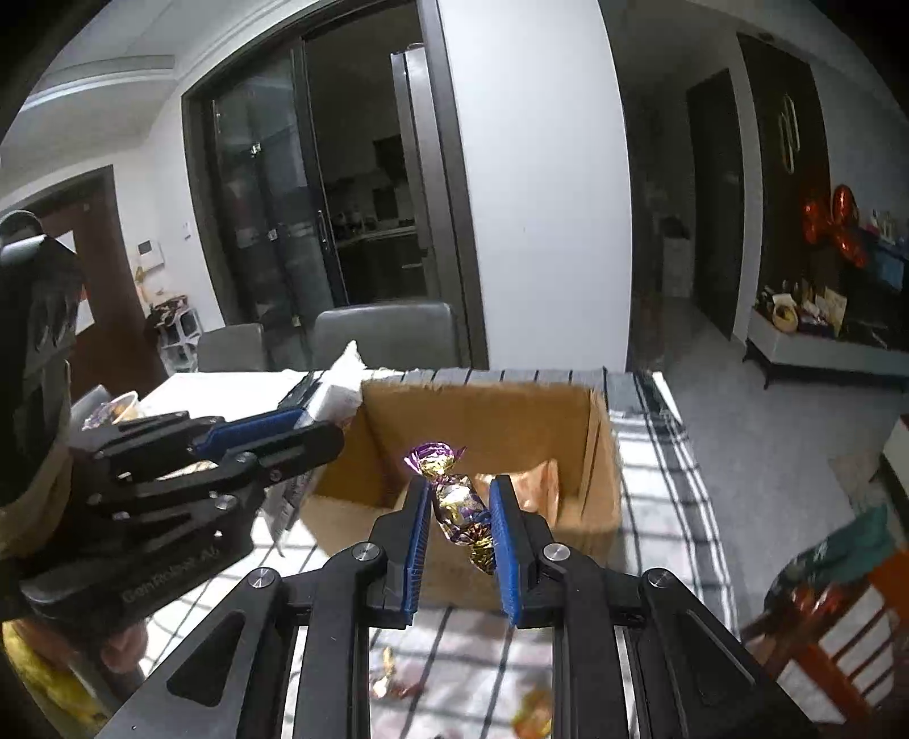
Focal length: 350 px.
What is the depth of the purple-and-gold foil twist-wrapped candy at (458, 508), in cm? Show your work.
Physical size ≈ 1.7 cm
Endpoints: (437, 520), (479, 497)
Size in the image = √((479 − 437)² + (520 − 497)²) = 48 px
Distance from the camera = focal length × physical size ÷ size in the image = 350 × 1.7 ÷ 48 = 12.4 cm
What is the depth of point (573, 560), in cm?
7.4
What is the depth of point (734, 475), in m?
1.123
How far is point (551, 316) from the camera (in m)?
1.340
